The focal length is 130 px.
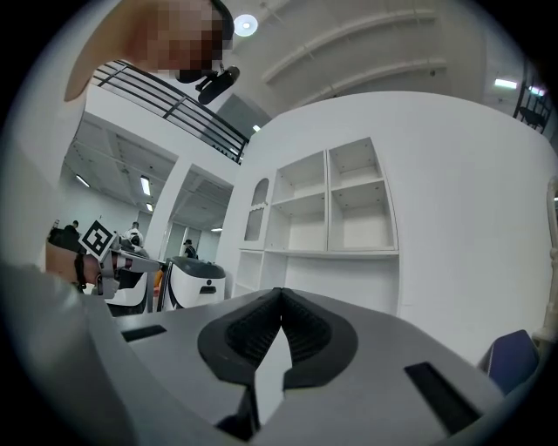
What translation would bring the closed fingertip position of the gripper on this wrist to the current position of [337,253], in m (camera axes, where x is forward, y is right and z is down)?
(0.423, 0.246, 0.069)

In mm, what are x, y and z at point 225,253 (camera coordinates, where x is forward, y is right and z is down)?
(1629, -740, 389)

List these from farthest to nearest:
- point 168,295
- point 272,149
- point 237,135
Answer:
point 237,135, point 272,149, point 168,295

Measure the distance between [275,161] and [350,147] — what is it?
1.04m

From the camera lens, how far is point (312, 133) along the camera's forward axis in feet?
4.21

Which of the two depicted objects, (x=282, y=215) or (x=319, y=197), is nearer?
(x=319, y=197)

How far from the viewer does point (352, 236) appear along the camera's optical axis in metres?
0.73

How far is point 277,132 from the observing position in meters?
1.85

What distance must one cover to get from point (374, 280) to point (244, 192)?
1772 mm

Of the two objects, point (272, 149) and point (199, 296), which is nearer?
point (199, 296)

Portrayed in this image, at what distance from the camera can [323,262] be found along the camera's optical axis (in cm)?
80.5

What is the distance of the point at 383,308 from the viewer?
501 millimetres

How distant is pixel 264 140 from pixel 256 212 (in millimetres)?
1748

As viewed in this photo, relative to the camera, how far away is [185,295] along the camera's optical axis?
0.88 m

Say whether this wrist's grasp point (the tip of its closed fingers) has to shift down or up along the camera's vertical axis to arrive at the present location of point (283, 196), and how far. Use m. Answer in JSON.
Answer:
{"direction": "up", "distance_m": 0.273}

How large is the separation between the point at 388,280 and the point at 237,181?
7.608 feet

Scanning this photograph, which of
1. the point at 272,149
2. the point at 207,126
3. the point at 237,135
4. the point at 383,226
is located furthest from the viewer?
the point at 237,135

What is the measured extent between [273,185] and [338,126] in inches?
36.64

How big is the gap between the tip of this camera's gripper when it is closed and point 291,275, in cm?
87.8

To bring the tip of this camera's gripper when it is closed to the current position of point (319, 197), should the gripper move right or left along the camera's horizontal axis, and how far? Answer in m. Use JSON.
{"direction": "right", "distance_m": 0.223}

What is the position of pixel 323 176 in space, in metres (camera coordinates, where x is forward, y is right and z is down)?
(0.984, 0.327, -0.381)

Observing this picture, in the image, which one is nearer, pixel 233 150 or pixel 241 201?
pixel 241 201

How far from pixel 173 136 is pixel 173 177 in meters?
0.67

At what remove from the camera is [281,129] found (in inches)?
71.65

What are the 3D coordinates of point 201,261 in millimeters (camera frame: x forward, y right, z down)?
(1111, -756, 355)

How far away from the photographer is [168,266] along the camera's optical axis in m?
1.02

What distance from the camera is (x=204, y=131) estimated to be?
208.2 cm
